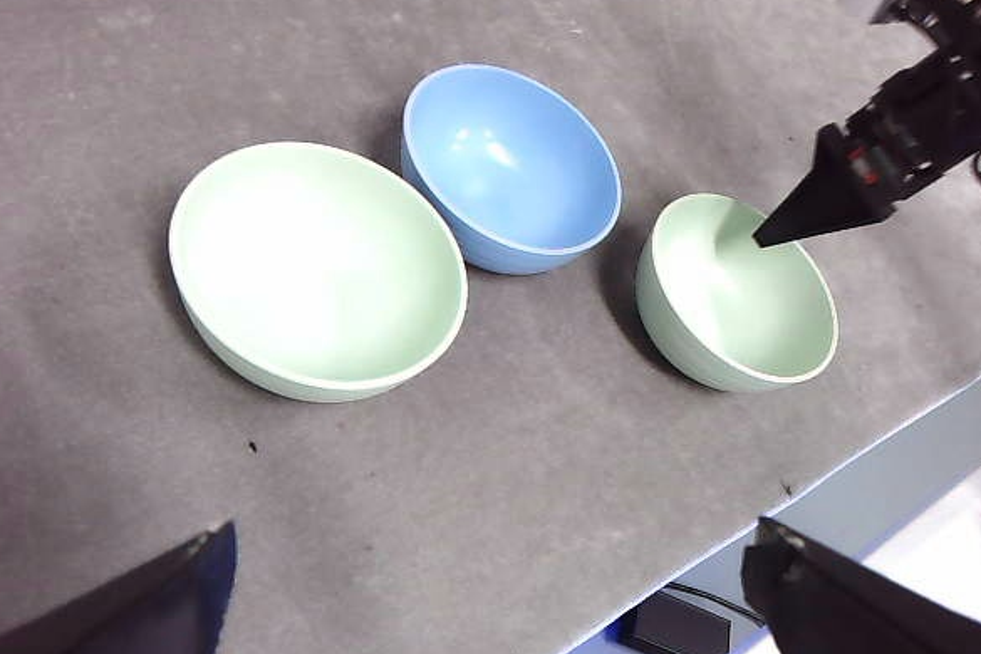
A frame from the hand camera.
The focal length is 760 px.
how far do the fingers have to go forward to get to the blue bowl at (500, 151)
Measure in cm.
40.1
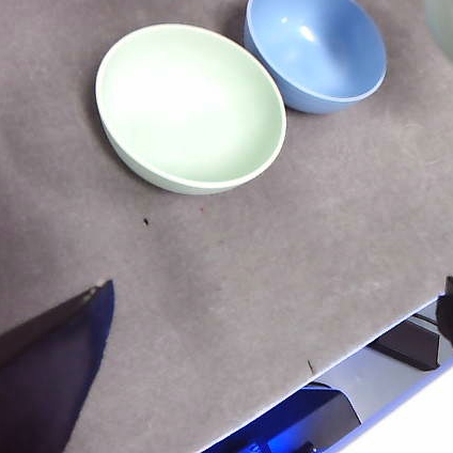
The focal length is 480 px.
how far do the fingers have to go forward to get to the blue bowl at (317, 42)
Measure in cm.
39.1
